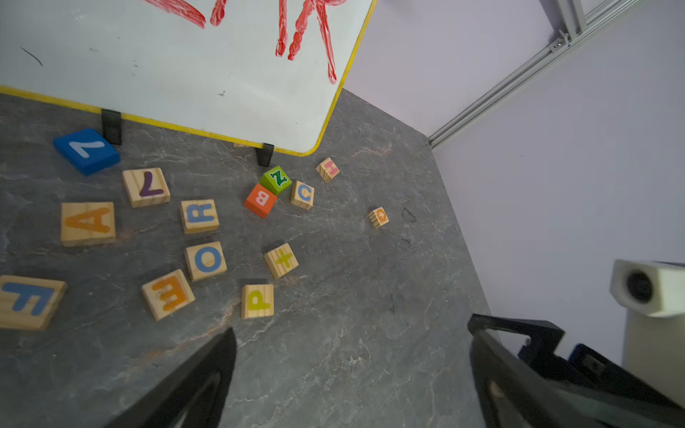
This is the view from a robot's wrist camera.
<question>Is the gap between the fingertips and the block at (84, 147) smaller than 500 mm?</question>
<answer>yes</answer>
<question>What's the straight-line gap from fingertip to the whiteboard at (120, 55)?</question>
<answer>292 mm</answer>
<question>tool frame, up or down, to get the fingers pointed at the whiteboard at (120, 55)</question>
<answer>up</answer>
